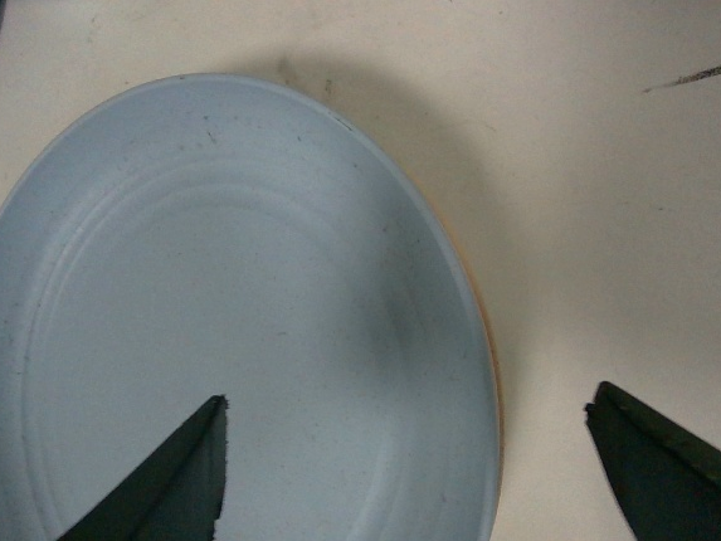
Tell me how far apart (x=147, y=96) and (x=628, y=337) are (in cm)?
18.1

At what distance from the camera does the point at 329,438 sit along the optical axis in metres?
0.168

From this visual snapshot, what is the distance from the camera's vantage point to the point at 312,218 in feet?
0.586

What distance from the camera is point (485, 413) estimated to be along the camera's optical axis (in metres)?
0.132

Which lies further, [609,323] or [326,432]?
[326,432]

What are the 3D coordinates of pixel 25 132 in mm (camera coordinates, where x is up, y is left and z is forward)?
(73, 178, 261)

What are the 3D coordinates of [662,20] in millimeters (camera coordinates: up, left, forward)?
(73, -88, 150)

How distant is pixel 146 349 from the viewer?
0.673 feet

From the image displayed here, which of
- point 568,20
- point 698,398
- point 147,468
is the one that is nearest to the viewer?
point 147,468

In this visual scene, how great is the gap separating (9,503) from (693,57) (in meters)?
0.295

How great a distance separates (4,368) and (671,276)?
26.2 centimetres

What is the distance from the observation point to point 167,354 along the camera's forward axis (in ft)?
0.658

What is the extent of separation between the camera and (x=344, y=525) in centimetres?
16.2

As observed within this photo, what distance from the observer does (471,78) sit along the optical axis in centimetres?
17.3

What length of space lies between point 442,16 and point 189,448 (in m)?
0.165

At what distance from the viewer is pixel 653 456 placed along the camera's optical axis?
0.079 m

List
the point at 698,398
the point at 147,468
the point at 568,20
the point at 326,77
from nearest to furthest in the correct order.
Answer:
the point at 147,468 < the point at 698,398 < the point at 568,20 < the point at 326,77

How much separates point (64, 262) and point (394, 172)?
0.163m

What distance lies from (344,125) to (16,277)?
0.170 metres

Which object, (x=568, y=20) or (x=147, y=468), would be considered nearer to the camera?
(x=147, y=468)

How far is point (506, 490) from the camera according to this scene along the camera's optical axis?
0.155 meters

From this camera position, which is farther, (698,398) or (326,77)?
(326,77)

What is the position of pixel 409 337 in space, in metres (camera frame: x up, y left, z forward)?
(-0.021, -0.015, 0.155)
